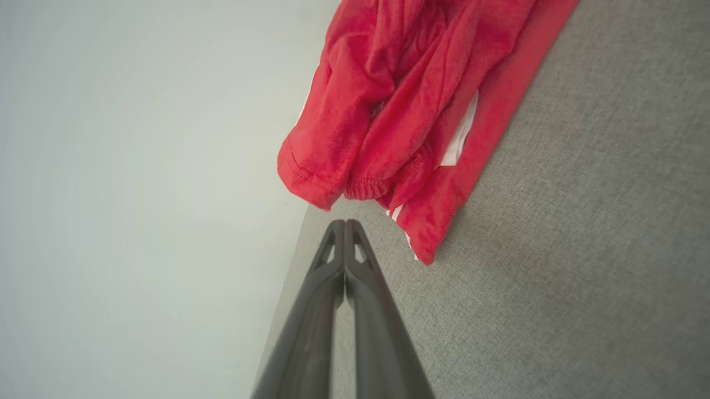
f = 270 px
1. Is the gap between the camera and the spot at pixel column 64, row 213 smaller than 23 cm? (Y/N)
N
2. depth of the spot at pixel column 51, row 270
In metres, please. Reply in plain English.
In this image, the depth of the spot at pixel column 51, row 270 is roughly 0.520 m.
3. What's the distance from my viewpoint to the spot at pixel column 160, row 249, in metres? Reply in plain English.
In this image, the depth of the spot at pixel column 160, row 249 is roughly 0.573 m.
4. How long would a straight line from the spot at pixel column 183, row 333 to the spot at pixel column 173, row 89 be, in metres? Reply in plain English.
The distance separating the spot at pixel column 183, row 333 and the spot at pixel column 173, row 89 is roughly 0.598 m.
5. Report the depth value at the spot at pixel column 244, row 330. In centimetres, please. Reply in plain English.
From where the picture was taken, the spot at pixel column 244, row 330 is about 75.1 cm away.
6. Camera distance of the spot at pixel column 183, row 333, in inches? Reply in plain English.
The estimated depth of the spot at pixel column 183, row 333 from the camera is 27.2 in.
